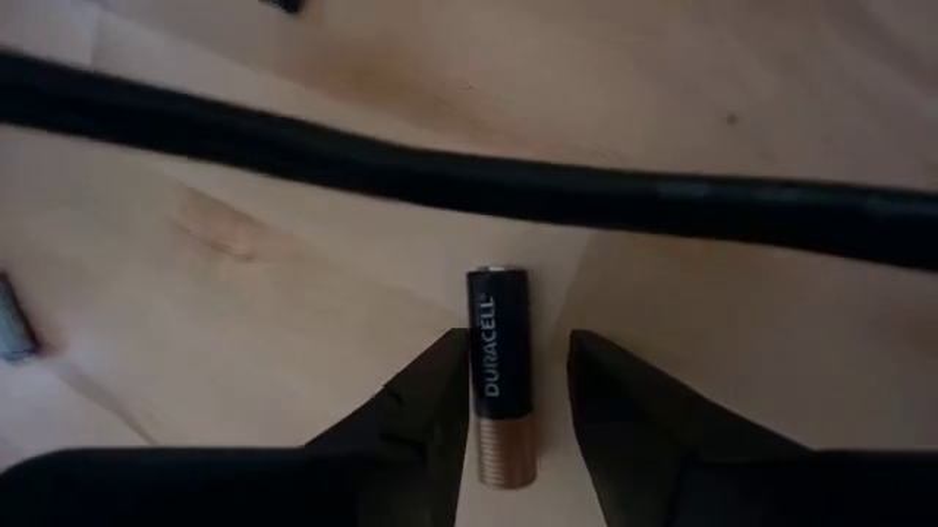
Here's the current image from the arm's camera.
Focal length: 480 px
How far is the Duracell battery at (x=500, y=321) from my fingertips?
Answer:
2.4 cm.
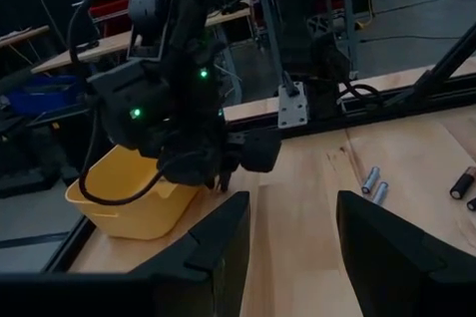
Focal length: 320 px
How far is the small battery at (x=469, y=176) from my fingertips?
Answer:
33.8 cm.
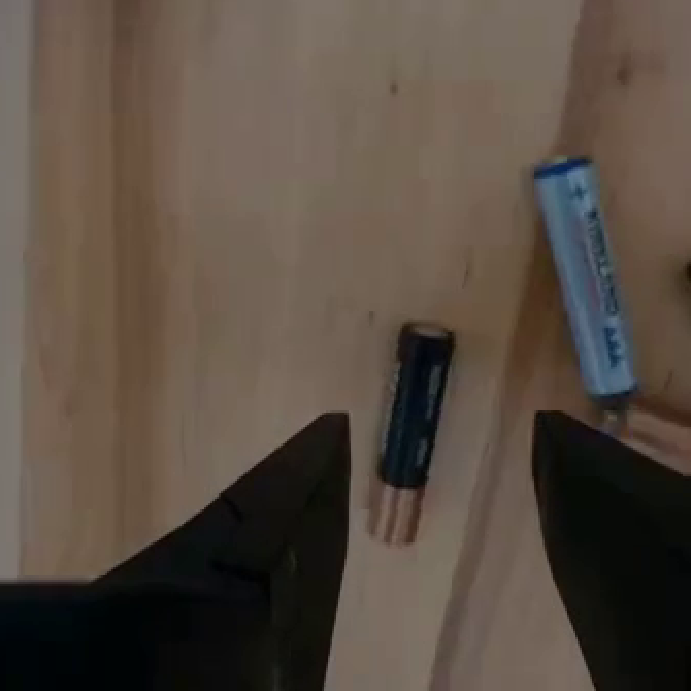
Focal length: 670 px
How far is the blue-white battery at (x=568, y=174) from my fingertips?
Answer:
5.0 cm.
